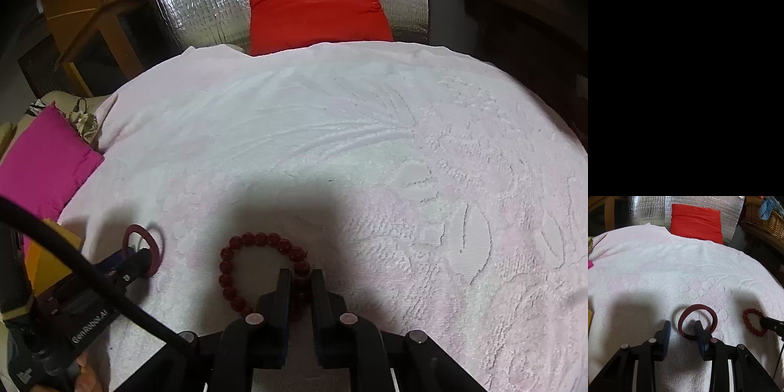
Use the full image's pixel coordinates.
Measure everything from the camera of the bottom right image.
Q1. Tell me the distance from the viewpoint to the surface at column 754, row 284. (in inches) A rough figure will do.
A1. 9in

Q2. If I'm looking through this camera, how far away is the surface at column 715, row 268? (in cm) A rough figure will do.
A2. 23cm

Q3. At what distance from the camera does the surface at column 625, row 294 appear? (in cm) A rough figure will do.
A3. 14cm

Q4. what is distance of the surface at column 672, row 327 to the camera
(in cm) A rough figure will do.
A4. 12cm

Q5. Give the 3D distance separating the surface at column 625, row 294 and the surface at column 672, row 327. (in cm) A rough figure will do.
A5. 10cm

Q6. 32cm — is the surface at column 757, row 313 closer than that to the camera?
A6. yes

